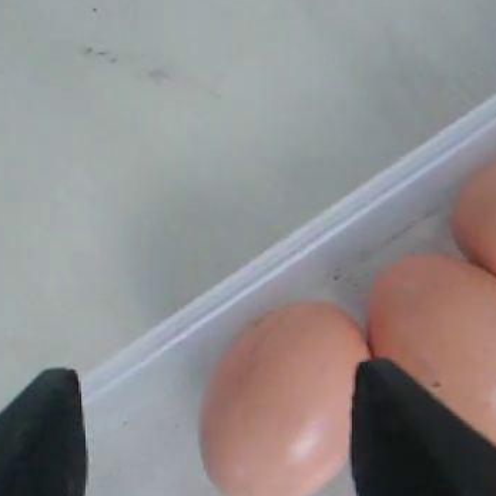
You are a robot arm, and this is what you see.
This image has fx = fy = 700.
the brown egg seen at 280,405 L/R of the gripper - right
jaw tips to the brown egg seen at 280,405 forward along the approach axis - 5.0 centimetres
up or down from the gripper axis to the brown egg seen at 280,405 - down
